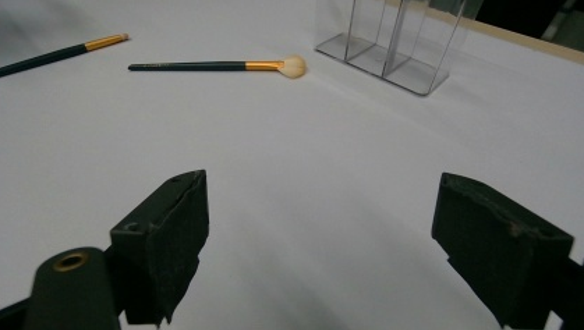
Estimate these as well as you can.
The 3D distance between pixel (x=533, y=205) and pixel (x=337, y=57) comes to 203 millimetres.
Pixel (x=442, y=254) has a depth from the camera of 159 millimetres.
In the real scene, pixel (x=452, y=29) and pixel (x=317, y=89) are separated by 113 millimetres, point to point.
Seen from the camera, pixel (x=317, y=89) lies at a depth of 264 millimetres.
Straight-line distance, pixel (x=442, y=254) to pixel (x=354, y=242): 46 millimetres.
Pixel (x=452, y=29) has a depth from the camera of 231 millimetres.
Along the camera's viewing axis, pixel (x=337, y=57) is 300 millimetres out.
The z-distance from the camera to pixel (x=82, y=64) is 290 millimetres.
